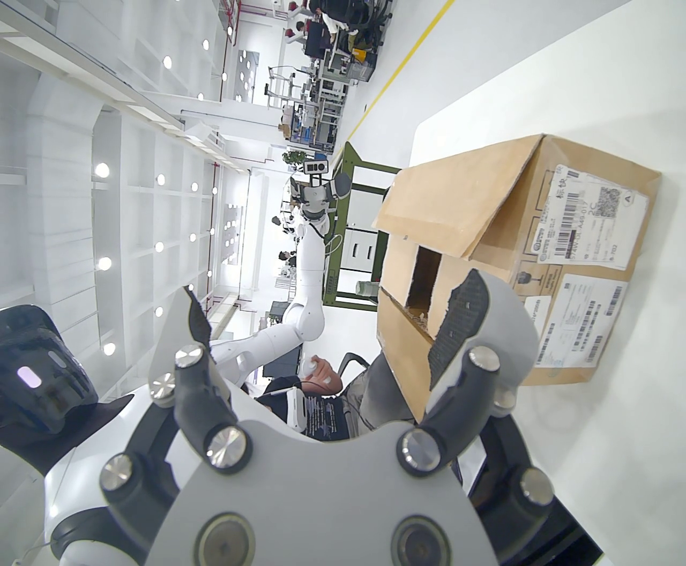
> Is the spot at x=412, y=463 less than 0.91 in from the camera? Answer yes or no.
no
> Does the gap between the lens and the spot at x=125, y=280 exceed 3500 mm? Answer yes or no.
yes
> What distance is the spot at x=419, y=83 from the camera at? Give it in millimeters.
2237 mm
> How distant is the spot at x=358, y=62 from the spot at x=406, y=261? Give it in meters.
5.162 m
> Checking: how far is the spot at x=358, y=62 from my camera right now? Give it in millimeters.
4185 mm
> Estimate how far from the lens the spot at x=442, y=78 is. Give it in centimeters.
184.1 cm
